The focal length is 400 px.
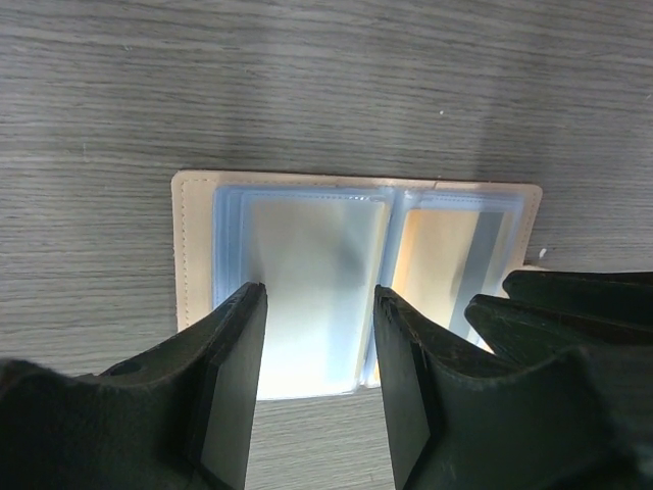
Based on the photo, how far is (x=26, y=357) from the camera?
14.9 centimetres

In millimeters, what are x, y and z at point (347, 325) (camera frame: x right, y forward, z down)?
(9, 179, 35)

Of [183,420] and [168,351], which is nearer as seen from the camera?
[183,420]

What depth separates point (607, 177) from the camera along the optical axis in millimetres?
193

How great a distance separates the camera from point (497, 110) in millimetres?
163

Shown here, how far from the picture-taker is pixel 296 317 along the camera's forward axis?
0.561 feet

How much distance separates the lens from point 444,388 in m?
0.07

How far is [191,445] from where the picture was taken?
0.07 metres

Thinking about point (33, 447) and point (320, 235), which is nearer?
point (33, 447)

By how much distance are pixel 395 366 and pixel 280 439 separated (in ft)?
0.40

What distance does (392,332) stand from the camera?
11.1 centimetres

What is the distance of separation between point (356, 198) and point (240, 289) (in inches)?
2.21

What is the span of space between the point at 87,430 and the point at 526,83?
0.18 meters

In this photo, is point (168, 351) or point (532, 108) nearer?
point (168, 351)

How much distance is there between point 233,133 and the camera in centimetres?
13.8

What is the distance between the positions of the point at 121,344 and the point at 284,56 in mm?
124

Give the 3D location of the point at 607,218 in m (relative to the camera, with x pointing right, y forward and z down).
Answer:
(0.144, 0.204, -0.015)
